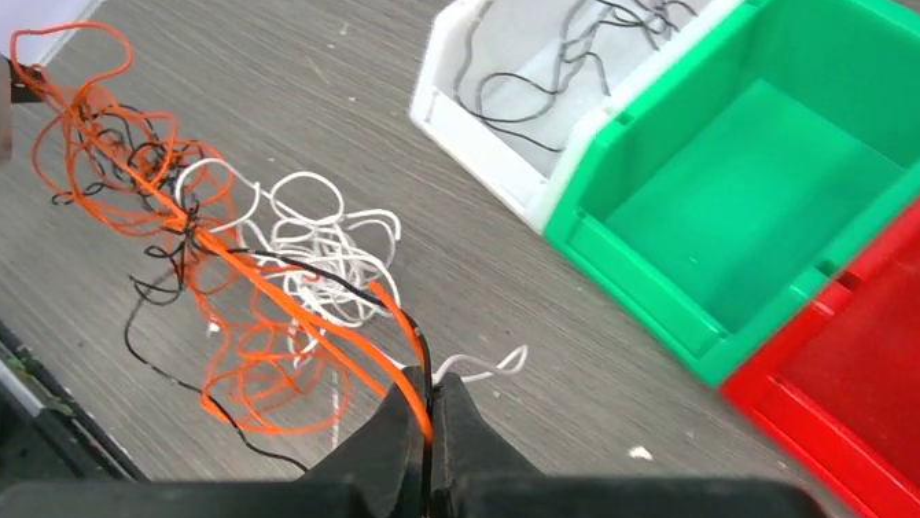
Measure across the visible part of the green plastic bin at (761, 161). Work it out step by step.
True span ≈ 12.1 cm
Edges: (690, 51), (869, 241)
Apparent span = √((869 - 690)² + (241 - 51)²) = 261 px
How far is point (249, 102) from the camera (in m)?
0.454
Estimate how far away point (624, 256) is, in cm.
30.1
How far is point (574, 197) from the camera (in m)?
0.306
